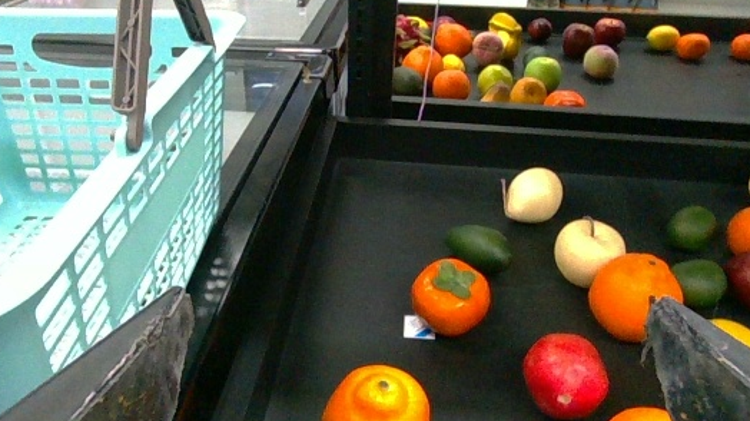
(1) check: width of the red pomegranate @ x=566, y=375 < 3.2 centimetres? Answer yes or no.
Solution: no
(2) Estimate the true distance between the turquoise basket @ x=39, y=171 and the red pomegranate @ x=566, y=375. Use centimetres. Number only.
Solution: 52.9
